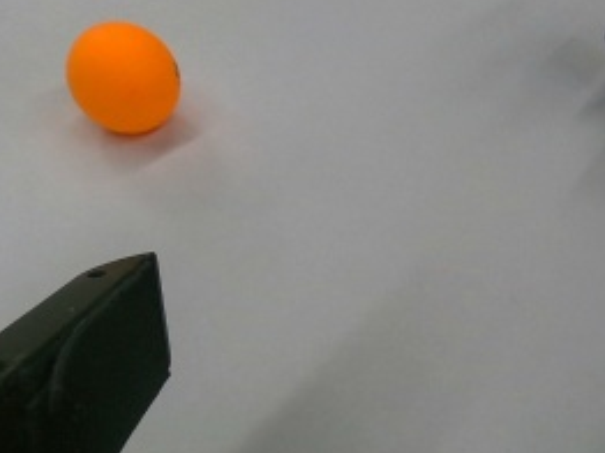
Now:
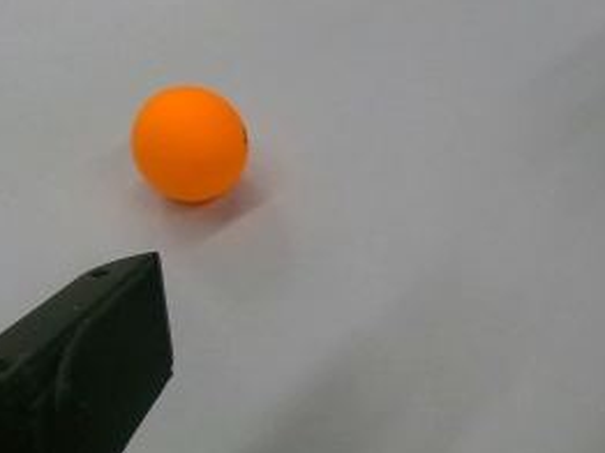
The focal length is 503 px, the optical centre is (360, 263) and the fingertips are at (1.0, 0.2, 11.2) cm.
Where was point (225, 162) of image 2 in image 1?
[158, 96]
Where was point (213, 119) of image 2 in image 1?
[145, 54]
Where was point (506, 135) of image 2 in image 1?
[425, 78]
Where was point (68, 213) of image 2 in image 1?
[8, 149]
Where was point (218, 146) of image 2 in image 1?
[151, 80]
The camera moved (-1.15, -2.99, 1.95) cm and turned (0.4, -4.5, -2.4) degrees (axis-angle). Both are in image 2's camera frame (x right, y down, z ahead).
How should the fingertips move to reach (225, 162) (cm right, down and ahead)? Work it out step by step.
Match in image 1: (158, 96)
Lens distortion: small
With the camera's turn undone = (158, 96) rotated by (-0.4, 4.5, 2.4) degrees = (210, 97)
Disparity in y = 97 − 162 = -65 px
Pixels from centre = 97 − 263 = -166 px
Depth = (focal length × move down − pixels from centre × move ahead) / disparity = (503 × (-2.99) − (-166) × 1.95) / (-65) = (-1503.97 − (-323.7)) / (-65) = -1180.27 / (-65) = 18.2 cm
Right of the camera = (x − centre x) × depth / focal length = (225 − 360) × 18.2 / 503 = -4.9 cm
Down from the camera = (y − centre y) × depth / focal length = (162 − 263) × 18.2 / 503 = -3.7 cm
Offset = (right, down, depth) − fingertips = (-4.9, -3.7, 18.2) − (1.0, 0.2, 11.2) = (-5.9, -3.9, 7.0) cm
Between the fingers? no
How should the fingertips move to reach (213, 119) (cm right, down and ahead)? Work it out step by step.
Match in image 1: (145, 54)
Lens distortion: small
With the camera's turn undone = (145, 54) rotated by (-0.4, 4.5, 2.4) degrees = (199, 56)
Disparity in y = 56 − 119 = -63 px
Pixels from centre = 56 − 263 = -207 px
Depth = (focal length × move down − pixels from centre × move ahead) / disparity = (503 × (-2.99) − (-207) × 1.95) / (-63) = (-1503.97 − (-403.65)) / (-63) = -1100.32 / (-63) = 17.5 cm
Right of the camera = (x − centre x) × depth / focal length = (213 − 360) × 17.5 / 503 = -5.1 cm
Down from the camera = (y − centre y) × depth / focal length = (119 − 263) × 17.5 / 503 = -5.0 cm
Offset = (right, down, depth) − fingertips = (-5.1, -5.0, 17.5) − (1.0, 0.2, 11.2) = (-6.1, -5.2, 6.3) cm
Between the fingers? no
